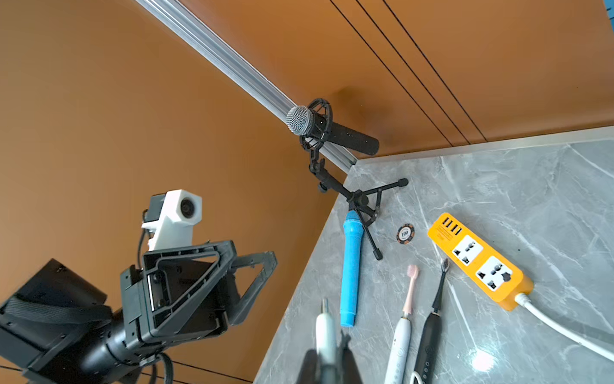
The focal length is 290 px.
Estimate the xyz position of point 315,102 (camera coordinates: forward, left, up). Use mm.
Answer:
(571, -19, 163)

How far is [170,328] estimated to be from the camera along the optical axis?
228mm

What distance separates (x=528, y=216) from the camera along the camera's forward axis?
384 mm

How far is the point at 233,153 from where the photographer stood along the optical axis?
0.734m

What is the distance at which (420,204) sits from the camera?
1.822 ft

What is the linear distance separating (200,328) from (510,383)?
34.7cm

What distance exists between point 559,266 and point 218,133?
2.239 ft

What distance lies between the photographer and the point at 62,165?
584mm

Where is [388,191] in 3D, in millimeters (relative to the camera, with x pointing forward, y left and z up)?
(655, -189, 1)

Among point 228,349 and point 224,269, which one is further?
point 228,349

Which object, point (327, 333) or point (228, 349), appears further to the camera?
point (228, 349)

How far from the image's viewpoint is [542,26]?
0.323 metres

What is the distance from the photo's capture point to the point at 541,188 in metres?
0.389

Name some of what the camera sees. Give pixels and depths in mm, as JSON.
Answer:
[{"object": "chip", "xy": [405, 232], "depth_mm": 549}]

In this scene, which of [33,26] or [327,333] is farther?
[33,26]

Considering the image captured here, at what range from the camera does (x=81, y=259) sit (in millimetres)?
599

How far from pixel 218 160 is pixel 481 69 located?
56.7 cm

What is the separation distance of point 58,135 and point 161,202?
42.2cm
